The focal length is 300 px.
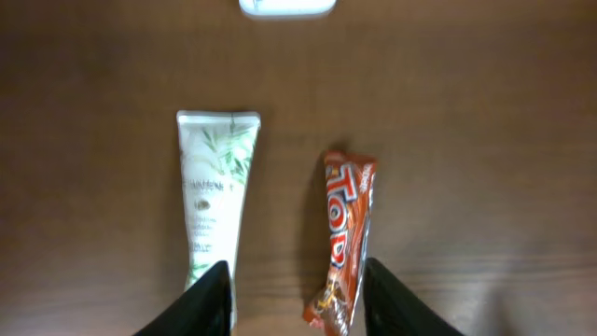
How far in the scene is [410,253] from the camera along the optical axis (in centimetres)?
30.6

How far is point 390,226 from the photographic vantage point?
1.000 feet

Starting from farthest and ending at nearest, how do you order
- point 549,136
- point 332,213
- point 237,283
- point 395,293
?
point 549,136, point 237,283, point 332,213, point 395,293

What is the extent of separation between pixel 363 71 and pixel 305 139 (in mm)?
91

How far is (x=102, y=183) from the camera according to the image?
11.30 inches

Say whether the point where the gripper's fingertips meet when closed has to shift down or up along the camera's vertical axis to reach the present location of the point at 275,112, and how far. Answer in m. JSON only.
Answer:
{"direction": "up", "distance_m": 0.089}

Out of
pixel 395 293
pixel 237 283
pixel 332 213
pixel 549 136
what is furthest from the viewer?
pixel 549 136

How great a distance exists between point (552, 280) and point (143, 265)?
0.418 metres

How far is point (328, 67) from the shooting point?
0.993 feet

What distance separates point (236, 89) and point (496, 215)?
0.295 metres

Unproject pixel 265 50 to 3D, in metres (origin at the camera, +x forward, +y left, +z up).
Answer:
(0.299, 0.034, 0.116)

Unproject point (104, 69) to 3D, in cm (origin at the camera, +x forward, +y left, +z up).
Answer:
(28.8, 18.8, 9.5)

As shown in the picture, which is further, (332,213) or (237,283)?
(237,283)

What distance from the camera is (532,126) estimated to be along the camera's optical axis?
31.6 centimetres

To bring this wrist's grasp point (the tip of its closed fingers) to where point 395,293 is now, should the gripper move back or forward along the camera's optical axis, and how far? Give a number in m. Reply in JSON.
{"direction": "back", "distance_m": 0.024}

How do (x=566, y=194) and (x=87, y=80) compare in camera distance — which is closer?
(x=87, y=80)

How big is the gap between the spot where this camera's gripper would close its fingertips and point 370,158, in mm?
200

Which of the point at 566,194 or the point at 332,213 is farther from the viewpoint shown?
the point at 566,194

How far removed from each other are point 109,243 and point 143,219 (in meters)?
0.038

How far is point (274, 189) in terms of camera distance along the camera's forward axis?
29.8cm

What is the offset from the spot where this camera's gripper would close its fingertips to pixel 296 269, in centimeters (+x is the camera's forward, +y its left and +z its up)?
(20.3, 0.2, -6.5)

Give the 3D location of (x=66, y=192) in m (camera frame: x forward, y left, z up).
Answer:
(0.285, 0.221, -0.023)

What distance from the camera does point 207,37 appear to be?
0.295 meters

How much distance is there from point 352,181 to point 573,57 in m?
0.283

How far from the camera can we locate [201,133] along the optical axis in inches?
10.70

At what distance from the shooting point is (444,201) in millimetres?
309

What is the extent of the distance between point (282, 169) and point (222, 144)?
0.211 feet
